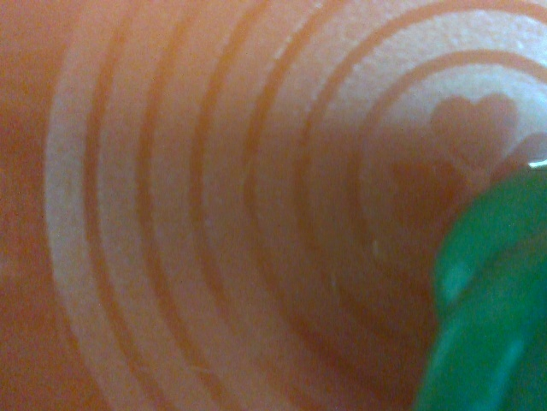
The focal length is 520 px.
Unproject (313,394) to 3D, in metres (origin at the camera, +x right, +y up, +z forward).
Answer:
(0.005, -0.025, 0.070)

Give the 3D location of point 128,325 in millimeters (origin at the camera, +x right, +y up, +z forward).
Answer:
(-20, -16, 70)

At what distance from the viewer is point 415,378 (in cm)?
7.0

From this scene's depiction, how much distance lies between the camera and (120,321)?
0.07m

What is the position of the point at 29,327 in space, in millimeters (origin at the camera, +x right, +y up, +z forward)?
(-33, -16, 71)

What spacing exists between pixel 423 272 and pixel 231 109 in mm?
34

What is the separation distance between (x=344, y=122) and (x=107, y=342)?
0.142 feet

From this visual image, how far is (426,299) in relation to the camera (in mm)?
70

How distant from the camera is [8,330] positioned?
0.07 m

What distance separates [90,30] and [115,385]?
48 mm

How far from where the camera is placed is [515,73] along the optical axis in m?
0.07

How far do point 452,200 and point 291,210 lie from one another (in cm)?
2.1

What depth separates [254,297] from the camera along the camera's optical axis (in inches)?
2.76

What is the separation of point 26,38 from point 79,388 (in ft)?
0.15

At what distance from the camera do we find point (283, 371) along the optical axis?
2.76 inches

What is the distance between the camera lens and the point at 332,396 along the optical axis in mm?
70

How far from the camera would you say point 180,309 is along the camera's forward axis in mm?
70

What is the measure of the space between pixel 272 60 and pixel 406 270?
33mm
